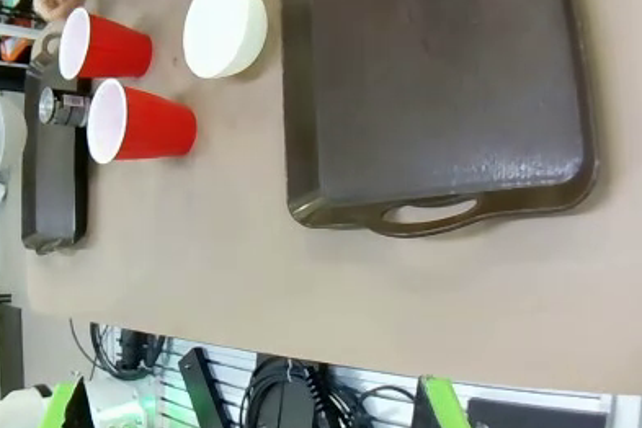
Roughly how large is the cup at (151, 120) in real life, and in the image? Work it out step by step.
Physical size ≈ 12.9 cm
Edges: (89, 120), (195, 120)
Size in pixels = 195 − 89 = 106 px
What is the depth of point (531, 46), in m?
0.38
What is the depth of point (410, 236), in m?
0.43
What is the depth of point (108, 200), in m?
0.89
